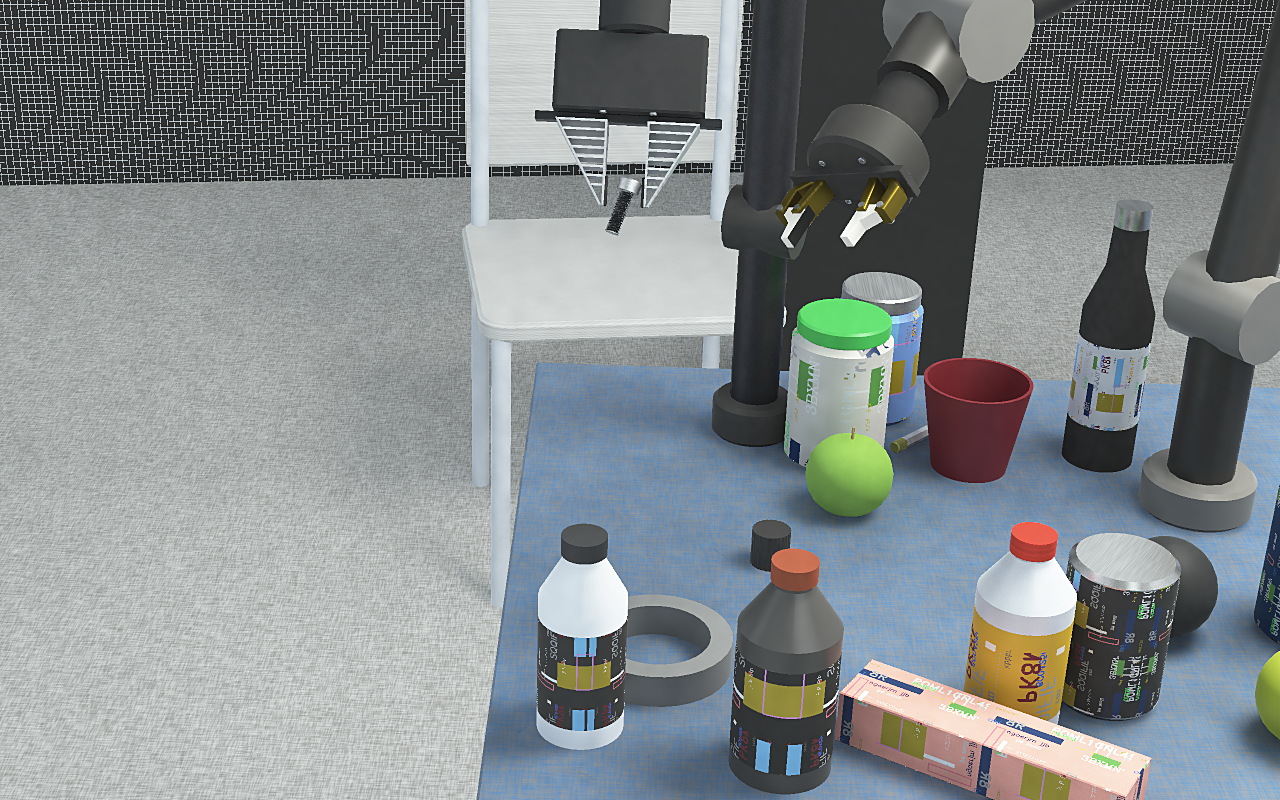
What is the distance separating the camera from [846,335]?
1571mm

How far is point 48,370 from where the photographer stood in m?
3.555

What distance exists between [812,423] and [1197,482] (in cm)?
31.4

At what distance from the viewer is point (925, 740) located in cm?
124.6

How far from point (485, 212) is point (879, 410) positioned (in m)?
1.487

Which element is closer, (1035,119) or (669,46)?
(669,46)

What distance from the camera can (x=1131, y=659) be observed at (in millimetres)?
1292

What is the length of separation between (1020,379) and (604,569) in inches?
21.50

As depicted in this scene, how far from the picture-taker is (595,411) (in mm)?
1726

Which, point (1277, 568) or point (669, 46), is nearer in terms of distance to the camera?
point (669, 46)

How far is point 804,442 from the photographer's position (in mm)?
1621

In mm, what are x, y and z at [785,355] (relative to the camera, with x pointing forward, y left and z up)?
(3156, -238, 73)

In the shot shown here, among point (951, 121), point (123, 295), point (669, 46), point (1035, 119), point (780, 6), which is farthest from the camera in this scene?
point (1035, 119)

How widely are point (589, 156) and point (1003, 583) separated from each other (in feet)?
1.293

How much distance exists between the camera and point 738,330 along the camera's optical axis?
1.649 metres

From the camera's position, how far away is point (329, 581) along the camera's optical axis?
2.917 meters

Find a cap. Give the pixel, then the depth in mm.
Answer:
(768, 542), 1472 mm

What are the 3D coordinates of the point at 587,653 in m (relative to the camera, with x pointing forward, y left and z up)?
(1.235, 0.034, -0.162)
